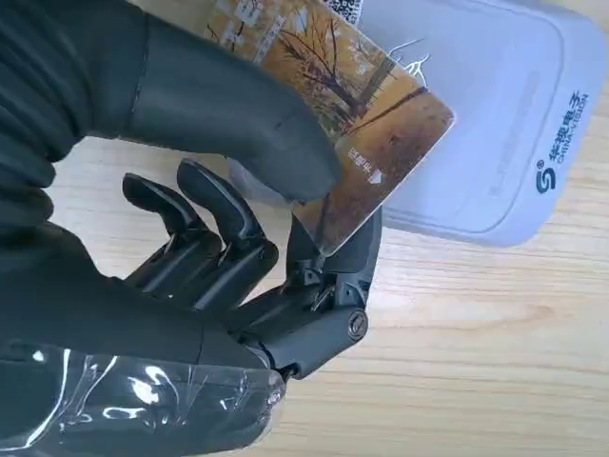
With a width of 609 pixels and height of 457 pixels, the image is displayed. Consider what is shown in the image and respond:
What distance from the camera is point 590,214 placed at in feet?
0.542

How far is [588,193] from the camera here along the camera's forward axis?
0.162 meters

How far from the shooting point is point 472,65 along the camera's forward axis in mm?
140

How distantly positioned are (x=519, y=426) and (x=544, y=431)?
16 millimetres

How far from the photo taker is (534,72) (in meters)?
0.138

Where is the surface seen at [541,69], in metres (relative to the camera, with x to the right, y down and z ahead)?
(0.083, -0.056, 0.138)

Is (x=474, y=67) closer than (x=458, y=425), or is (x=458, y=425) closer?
(x=474, y=67)

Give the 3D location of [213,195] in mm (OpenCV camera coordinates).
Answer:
(-33, -12, 153)

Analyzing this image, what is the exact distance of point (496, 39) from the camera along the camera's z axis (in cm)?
13.6

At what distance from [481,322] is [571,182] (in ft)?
0.243

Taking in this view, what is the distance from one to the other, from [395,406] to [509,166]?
13.5 centimetres

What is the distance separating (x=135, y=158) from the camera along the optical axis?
0.574ft

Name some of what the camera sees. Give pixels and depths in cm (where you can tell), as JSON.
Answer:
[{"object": "white sensor", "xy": [505, 125], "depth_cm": 14.6}, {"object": "card", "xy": [375, 107]}]

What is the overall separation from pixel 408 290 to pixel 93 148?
0.480ft

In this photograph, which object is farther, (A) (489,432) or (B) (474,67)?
(A) (489,432)

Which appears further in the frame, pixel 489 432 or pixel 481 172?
pixel 489 432

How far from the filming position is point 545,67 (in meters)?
0.137

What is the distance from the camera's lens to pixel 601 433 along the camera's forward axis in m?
0.214
